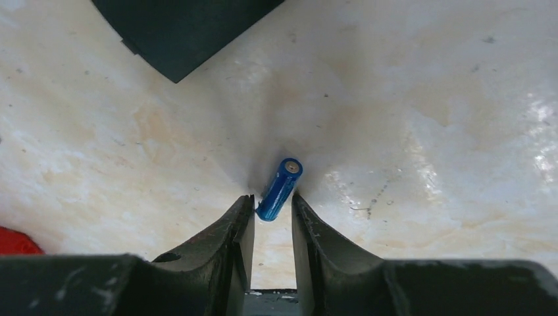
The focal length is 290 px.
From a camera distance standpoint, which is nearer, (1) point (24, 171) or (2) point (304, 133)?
(2) point (304, 133)

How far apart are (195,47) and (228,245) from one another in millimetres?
63

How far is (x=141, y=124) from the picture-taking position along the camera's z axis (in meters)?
0.133

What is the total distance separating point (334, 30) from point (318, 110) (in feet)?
0.097

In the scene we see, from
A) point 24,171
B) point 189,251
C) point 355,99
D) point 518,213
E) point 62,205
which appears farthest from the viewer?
point 62,205

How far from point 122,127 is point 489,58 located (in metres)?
0.148

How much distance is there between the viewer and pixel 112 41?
0.339 feet

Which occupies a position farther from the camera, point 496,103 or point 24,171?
point 24,171

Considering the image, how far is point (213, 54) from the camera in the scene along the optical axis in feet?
0.306

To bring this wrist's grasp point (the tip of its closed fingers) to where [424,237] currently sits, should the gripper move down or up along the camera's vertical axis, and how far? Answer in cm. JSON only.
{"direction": "down", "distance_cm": 2.0}

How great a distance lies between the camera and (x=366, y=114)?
0.103 m

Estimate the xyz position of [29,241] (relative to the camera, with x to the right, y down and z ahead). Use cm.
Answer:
(-26.0, 8.5, 29.3)

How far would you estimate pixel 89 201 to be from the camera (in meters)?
0.204

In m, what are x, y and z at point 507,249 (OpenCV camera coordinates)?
(0.115, 0.045, 0.141)

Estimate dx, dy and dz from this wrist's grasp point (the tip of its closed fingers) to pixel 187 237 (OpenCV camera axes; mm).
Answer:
(-64, 37, 62)

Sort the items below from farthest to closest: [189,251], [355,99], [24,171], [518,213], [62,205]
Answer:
[62,205]
[24,171]
[518,213]
[355,99]
[189,251]

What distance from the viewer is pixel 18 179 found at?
20.2cm

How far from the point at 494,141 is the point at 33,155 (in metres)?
0.241

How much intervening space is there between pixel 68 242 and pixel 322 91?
307 millimetres

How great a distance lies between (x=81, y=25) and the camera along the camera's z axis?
0.101 metres

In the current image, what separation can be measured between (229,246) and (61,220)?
23.7 cm

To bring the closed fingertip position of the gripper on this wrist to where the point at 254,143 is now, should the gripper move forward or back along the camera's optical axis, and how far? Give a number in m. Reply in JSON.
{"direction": "back", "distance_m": 0.023}

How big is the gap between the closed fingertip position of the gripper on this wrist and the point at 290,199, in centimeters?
1.0

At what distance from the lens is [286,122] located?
0.374 ft

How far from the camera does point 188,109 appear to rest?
0.120m

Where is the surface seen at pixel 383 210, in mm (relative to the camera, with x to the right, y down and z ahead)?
(52, 25, 140)
